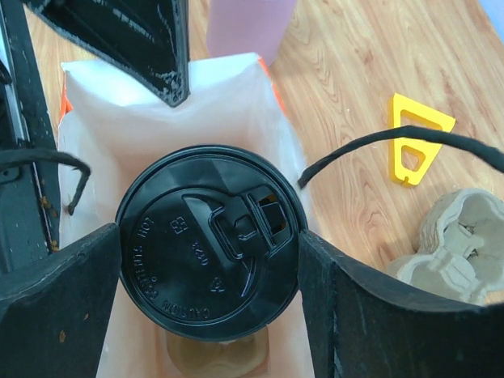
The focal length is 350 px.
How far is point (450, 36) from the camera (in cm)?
55.2
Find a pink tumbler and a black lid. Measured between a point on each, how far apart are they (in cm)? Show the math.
Pink tumbler: pixel (247, 22), depth: about 39.5 cm
Black lid: pixel (212, 220), depth: about 14.3 cm
Gap across the image: about 20.8 cm
Depth gap = 39.5 - 14.3 = 25.2 cm
Total distance = sqrt(gap across the image^2 + depth gap^2) = sqrt(20.8^2 + 25.2^2) = 32.7 cm
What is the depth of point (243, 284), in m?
0.143
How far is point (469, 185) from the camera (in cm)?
48.7
